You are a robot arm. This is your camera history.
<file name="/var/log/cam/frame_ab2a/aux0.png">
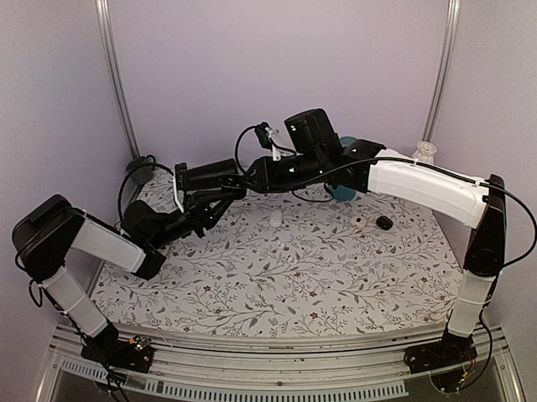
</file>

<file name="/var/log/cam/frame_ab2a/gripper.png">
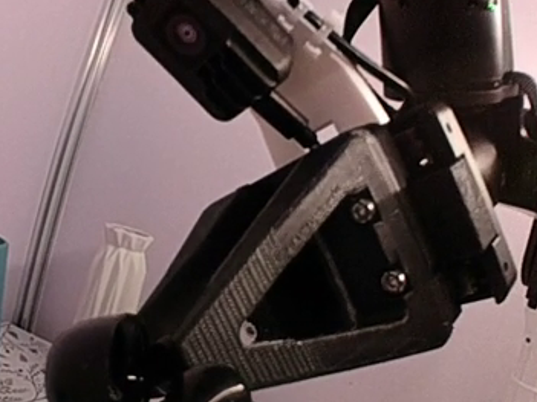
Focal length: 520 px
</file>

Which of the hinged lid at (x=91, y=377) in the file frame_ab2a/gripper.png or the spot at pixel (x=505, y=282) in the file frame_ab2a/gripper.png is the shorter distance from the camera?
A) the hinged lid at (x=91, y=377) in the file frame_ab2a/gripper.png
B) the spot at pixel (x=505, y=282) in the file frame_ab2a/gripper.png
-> A
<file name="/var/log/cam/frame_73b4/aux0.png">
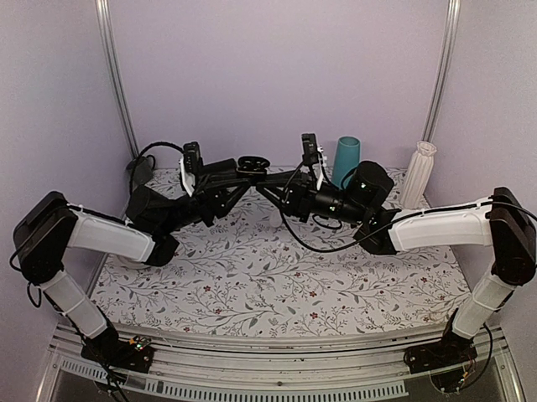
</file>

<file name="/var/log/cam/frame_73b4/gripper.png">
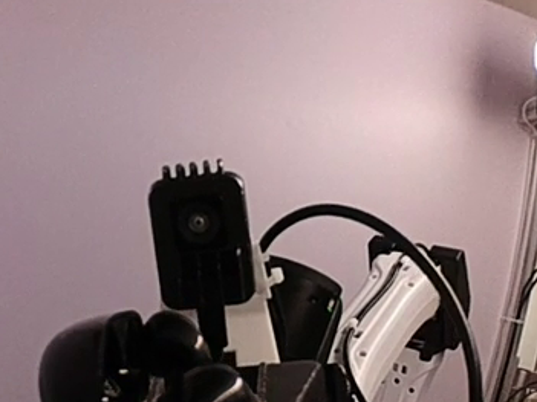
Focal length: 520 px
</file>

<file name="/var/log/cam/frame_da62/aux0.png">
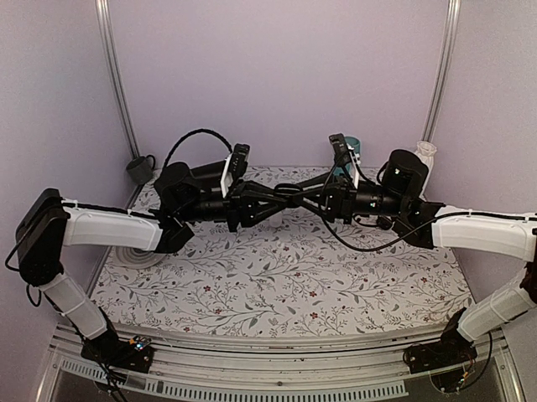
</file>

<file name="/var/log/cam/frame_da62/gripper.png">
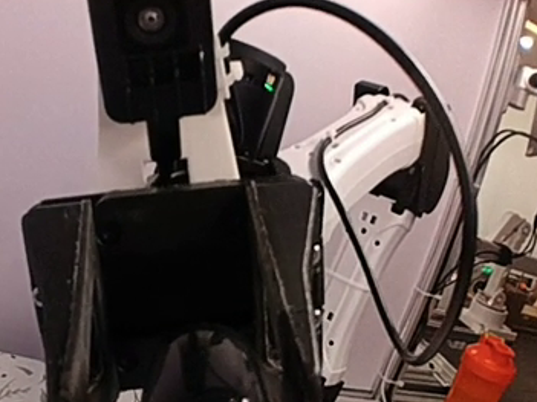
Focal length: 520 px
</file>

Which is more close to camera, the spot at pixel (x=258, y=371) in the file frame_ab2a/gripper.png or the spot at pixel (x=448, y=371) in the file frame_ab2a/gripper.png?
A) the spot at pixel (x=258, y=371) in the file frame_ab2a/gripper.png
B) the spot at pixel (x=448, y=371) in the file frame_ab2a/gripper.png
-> A
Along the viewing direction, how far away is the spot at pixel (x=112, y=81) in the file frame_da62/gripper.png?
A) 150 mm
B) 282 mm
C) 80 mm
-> A
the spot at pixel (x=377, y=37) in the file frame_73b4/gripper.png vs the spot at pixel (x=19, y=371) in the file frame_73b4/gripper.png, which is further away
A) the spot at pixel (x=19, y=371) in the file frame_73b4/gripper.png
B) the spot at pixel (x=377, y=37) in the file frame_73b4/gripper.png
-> B
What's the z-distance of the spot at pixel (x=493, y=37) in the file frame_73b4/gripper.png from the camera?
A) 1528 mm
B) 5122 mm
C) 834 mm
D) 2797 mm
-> C
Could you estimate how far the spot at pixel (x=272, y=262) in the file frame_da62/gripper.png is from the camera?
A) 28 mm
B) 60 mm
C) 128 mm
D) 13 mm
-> C
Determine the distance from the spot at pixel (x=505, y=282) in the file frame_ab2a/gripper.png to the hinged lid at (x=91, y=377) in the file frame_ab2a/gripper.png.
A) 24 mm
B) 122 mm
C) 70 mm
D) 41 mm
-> B
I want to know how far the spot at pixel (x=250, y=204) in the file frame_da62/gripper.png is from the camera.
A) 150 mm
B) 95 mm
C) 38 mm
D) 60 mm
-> A
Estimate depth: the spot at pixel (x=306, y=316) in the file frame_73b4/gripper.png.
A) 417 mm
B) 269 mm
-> B
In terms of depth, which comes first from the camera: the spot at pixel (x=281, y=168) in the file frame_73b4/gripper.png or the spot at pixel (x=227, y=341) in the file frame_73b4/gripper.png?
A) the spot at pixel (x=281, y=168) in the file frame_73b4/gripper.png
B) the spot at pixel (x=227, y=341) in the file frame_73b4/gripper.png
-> B
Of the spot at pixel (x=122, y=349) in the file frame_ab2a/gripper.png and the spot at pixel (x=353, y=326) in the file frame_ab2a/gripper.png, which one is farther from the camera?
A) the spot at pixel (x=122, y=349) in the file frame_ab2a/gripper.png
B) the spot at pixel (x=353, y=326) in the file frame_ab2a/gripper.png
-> B
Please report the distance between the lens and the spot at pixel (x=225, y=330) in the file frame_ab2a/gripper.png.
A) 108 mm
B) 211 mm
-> A
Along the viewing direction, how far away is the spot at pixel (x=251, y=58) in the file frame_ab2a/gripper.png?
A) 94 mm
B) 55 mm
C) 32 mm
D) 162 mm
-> D
